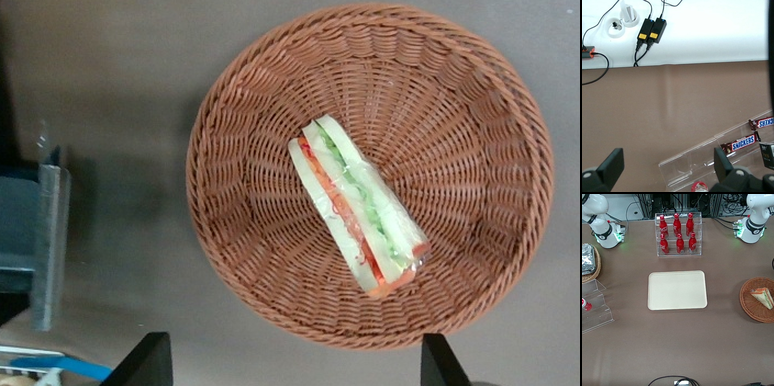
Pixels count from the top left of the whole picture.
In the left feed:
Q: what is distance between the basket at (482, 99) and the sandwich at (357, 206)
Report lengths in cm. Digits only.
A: 13.0
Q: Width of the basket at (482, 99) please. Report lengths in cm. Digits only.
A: 29.0
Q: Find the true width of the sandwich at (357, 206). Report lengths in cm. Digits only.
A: 5.3
